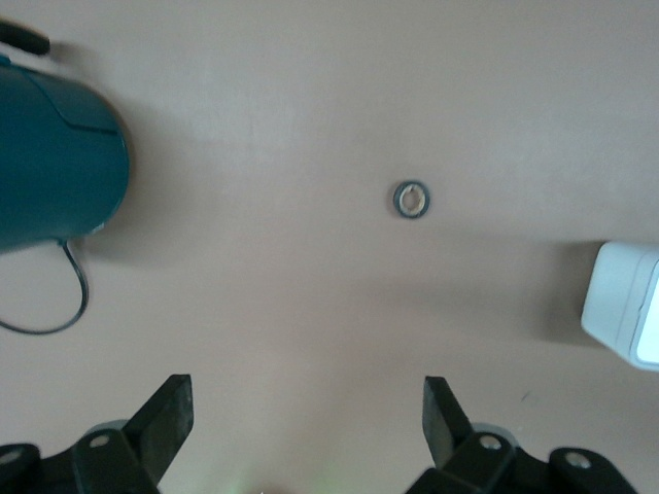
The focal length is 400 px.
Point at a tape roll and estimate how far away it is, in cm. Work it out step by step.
Pixel: (412, 199)
Edge pixels: (411, 180), (411, 218)
Size in pixels = 218 - 180 = 38 px
Real size: about 5.5 cm
Distance = focal length * real size / size in pixels = 400 * 5.5 / 38 = 57.9 cm
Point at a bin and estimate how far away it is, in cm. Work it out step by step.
Pixel: (628, 319)
Edge pixels: (619, 242), (619, 355)
Size in pixels = 355 - 242 = 113 px
Real size: about 15.3 cm
Distance = focal length * real size / size in pixels = 400 * 15.3 / 113 = 54.2 cm
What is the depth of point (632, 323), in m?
0.490
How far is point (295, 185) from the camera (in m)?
0.579
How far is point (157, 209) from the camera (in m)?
0.591
